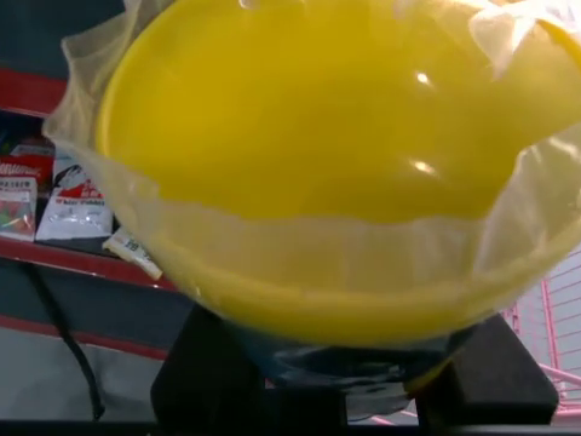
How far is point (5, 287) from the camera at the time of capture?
108.5 centimetres

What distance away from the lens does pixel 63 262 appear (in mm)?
749

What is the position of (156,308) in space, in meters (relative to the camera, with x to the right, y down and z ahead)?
(-0.362, 0.245, 1.082)

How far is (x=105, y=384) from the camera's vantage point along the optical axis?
107.4cm

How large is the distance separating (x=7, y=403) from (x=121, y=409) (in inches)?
10.99

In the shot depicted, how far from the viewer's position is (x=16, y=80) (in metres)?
0.383

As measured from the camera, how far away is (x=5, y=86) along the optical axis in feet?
1.272

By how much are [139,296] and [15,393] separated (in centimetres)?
38.6

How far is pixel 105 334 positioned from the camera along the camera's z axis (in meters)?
1.044

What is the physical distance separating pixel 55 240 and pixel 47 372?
53.2 centimetres

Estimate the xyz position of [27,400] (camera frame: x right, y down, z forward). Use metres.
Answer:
(-0.676, 0.468, 1.030)

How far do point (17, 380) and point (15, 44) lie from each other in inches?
38.88

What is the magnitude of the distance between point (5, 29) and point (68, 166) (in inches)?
15.54

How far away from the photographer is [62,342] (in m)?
1.096

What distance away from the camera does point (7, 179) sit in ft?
2.483

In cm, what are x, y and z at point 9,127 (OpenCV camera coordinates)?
(-58.7, -18.8, 83.7)

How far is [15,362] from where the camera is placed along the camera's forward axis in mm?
1068
